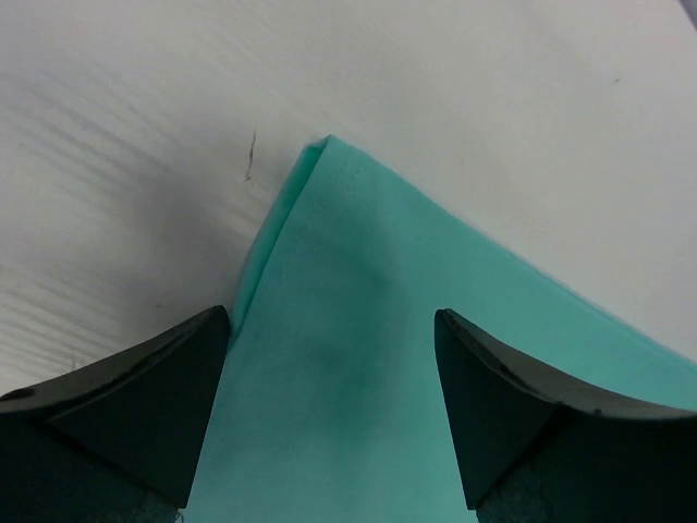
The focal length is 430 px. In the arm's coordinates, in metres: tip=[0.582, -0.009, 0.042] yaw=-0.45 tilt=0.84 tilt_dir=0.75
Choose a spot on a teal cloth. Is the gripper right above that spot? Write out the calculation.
Teal cloth: at (330, 433)
Going straight down, the gripper lands at: (314, 304)
Error right in the image ~ 0.007 m
Error up in the image ~ -0.056 m
Image right, in the arm's axes = (cos(yaw), sin(yaw)) = (cos(-0.45), sin(-0.45)) = (0.900, -0.435)
Image up, in the arm's axes = (-sin(yaw), cos(yaw)) = (0.435, 0.900)
Move = error right * image right + error up * image up = 0.007 * (0.900, -0.435) + (-0.056) * (0.435, 0.900) = (-0.018, -0.053) m
Goal = tip + move = (0.582, -0.009) + (-0.018, -0.053) = (0.564, -0.062) m
Distance to move = sqrt((-0.018)**2 + (-0.053)**2) = 0.056 m
Lined up (within 0.02 m)? 0.056 >= 0.02, so no
